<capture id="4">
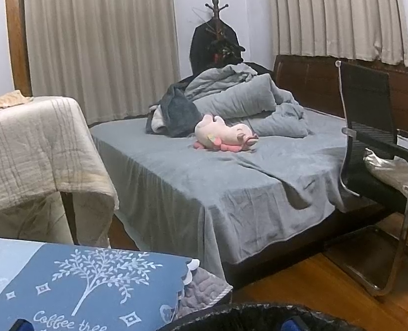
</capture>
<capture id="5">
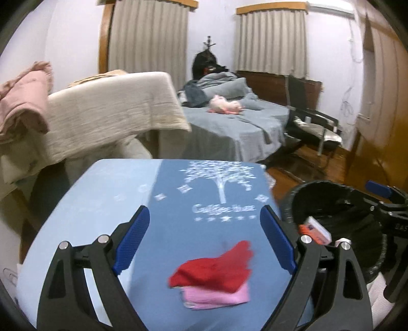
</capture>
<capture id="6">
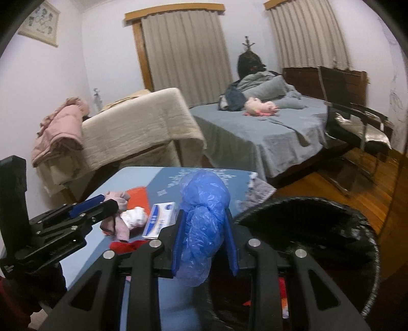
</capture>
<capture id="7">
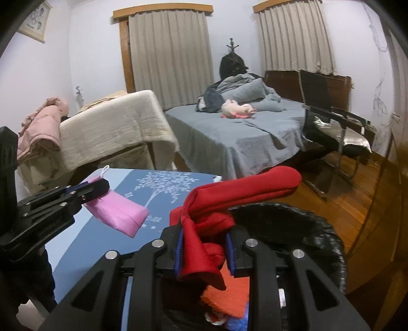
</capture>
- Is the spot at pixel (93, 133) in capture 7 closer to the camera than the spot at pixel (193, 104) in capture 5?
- yes
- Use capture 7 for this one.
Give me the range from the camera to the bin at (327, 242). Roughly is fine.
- approximately 0.2 metres
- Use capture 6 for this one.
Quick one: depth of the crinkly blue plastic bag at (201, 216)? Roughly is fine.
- approximately 0.1 metres
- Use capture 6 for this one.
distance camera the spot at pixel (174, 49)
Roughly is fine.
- approximately 2.0 metres
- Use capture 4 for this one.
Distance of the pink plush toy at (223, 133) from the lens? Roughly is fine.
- approximately 1.4 metres
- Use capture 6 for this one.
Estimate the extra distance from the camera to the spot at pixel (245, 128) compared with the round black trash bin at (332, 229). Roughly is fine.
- approximately 0.7 metres
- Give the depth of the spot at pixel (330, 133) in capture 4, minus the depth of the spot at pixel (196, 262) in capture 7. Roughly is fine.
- 1.8 metres
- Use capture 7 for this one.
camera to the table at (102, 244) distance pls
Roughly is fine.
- approximately 0.3 metres
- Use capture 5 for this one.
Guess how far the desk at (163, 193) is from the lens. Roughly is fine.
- approximately 0.4 metres
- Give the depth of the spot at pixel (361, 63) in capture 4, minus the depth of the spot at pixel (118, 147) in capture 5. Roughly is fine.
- 0.6 metres
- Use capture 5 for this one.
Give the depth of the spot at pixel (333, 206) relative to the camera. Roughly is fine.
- approximately 0.4 metres
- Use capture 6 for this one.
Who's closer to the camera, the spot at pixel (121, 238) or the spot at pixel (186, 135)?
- the spot at pixel (121, 238)
